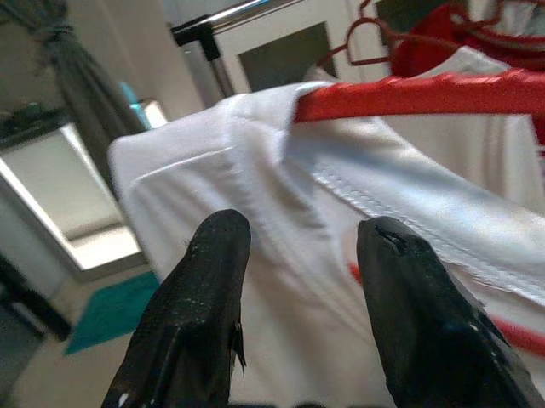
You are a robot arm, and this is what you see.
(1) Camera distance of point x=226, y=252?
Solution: ~2.9 inches
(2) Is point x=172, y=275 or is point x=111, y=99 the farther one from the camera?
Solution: Point x=111, y=99
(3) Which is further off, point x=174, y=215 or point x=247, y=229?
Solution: Point x=174, y=215
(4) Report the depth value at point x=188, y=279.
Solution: ~2.7 inches
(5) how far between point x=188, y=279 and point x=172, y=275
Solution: ~0.3 inches
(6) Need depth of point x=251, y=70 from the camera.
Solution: ~35.2 inches
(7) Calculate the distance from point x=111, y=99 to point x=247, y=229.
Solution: ~43.8 inches
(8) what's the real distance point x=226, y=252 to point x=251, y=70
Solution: ~35.3 inches
